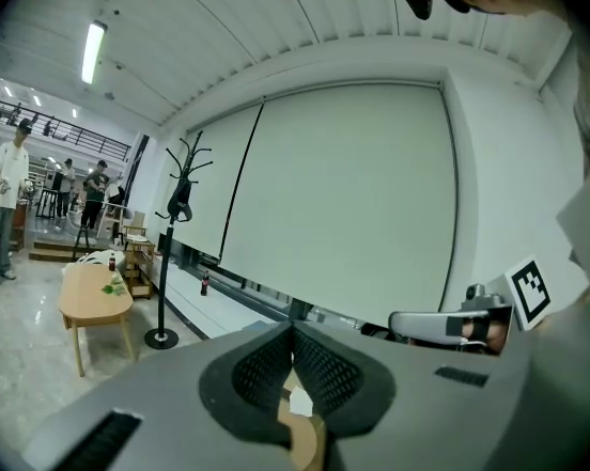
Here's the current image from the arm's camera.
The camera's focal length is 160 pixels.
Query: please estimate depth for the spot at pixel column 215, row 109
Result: about 1857 millimeters
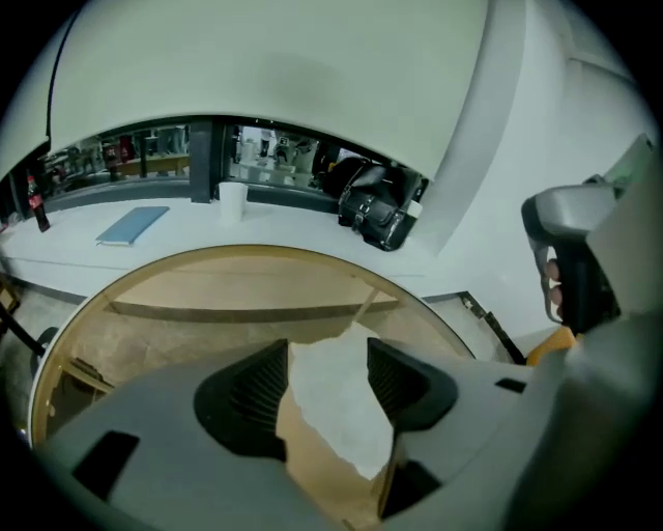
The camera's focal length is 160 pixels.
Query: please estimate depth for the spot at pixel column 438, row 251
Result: about 627 millimeters
